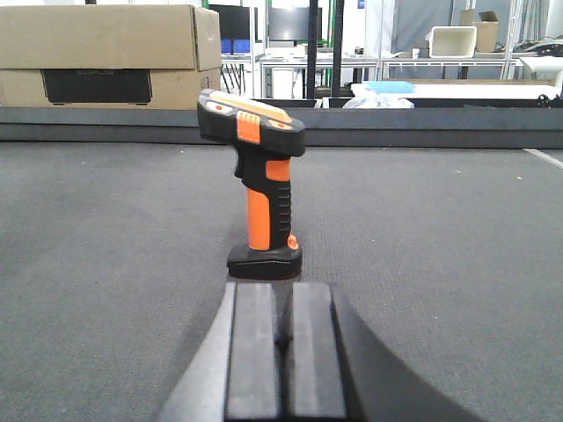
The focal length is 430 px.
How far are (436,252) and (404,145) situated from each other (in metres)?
0.492

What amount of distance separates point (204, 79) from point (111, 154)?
0.935ft

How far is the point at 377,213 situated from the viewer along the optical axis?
60.8 centimetres

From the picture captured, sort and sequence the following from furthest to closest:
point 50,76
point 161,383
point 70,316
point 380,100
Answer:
point 380,100, point 50,76, point 70,316, point 161,383

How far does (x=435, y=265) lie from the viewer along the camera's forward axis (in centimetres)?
46.7

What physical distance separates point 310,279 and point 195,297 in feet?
0.382

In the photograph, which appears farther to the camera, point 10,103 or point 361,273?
point 10,103

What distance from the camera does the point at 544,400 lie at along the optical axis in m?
0.296

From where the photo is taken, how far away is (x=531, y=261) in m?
0.474

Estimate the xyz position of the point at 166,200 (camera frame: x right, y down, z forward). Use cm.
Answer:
(-17.5, 0.5, 66.1)

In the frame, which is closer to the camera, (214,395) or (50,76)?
(214,395)

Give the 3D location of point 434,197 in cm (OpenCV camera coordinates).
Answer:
(23.0, -0.1, 66.3)

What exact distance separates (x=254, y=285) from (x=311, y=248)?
40.8 cm

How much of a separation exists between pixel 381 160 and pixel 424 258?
15.66 inches

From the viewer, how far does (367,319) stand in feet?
1.253

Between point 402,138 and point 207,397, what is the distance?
922 millimetres

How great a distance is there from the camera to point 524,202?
25.03 inches

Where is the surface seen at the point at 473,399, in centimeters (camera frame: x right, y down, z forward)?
(13.0, 13.7, 29.8)

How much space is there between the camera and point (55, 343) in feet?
1.171

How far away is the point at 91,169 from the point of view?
81.4cm

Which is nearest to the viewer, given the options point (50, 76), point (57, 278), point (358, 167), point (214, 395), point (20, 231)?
point (214, 395)

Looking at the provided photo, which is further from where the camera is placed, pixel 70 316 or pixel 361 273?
pixel 361 273

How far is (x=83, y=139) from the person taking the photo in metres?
1.012
